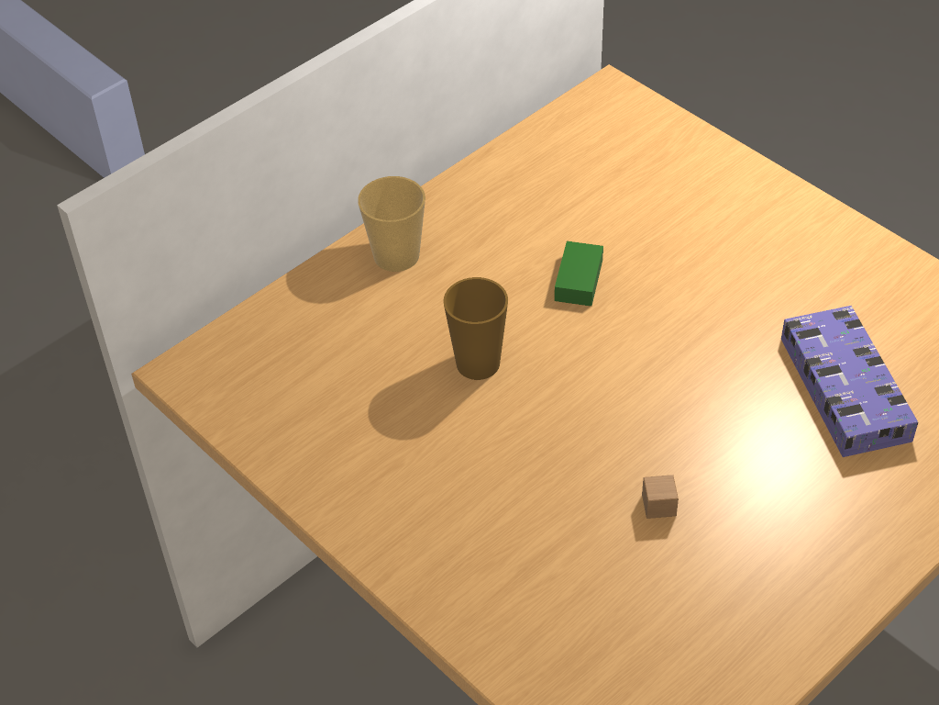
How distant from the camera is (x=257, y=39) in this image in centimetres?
341.8

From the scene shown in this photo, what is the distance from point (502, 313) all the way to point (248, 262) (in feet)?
1.234

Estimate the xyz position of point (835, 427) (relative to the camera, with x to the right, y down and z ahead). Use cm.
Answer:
(41.9, 8.5, 178.4)

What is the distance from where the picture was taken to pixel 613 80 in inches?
88.73

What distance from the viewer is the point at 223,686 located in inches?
92.39

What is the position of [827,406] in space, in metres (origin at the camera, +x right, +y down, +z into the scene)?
(0.412, 0.062, 1.797)

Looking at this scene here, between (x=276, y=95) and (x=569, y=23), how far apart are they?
1.738 feet

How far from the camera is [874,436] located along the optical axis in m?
1.767

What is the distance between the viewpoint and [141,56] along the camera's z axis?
11.122 feet

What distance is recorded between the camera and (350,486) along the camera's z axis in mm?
1776

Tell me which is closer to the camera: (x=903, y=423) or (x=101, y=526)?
(x=903, y=423)

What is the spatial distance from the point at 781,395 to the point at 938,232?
1.251 metres

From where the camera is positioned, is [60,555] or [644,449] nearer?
[644,449]

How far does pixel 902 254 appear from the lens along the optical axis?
1.999 metres

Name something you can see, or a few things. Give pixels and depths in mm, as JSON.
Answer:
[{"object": "cup", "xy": [476, 338], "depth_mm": 1810}, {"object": "box", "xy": [848, 381], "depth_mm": 1811}]

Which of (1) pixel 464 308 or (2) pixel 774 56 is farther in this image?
(2) pixel 774 56

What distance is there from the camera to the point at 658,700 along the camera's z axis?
1.583m

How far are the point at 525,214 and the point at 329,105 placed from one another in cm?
30.9
